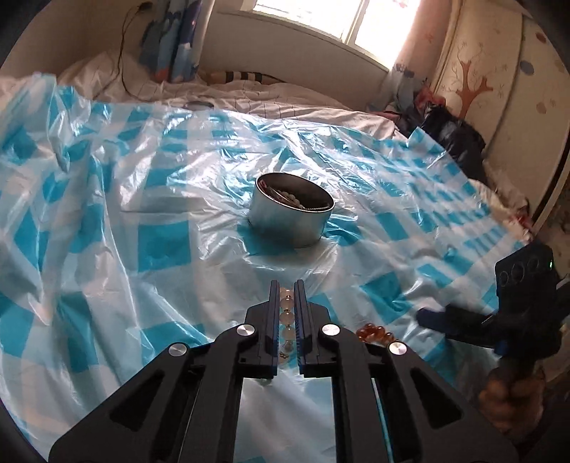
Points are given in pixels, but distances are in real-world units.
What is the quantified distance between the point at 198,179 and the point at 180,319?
0.188 meters

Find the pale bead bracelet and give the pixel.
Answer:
[286,315]

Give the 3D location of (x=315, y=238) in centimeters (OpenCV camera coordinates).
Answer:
(3.8, 0.7, 25.5)

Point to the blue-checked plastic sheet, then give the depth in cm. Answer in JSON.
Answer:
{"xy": [171, 246], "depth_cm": 18.9}

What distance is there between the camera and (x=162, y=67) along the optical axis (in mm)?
553

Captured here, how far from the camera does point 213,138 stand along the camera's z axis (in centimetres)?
41.8

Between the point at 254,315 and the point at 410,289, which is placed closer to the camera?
the point at 254,315

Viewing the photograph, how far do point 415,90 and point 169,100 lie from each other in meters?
1.413

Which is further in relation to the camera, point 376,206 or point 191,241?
point 376,206

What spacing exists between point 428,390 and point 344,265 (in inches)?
7.69

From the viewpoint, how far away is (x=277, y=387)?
4.66 inches

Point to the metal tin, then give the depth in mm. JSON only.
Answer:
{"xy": [290, 219], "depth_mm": 229}

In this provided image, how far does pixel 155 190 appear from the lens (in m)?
0.224

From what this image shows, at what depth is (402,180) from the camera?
1.650 ft

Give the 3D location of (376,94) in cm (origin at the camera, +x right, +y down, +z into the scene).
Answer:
(62.5, -91.7, 116.5)

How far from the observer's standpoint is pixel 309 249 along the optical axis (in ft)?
0.801

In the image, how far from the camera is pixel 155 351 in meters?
0.119

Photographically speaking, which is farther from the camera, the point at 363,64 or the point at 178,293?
the point at 363,64

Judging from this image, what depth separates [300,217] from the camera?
22.8 cm

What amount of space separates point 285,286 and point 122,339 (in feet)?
0.474
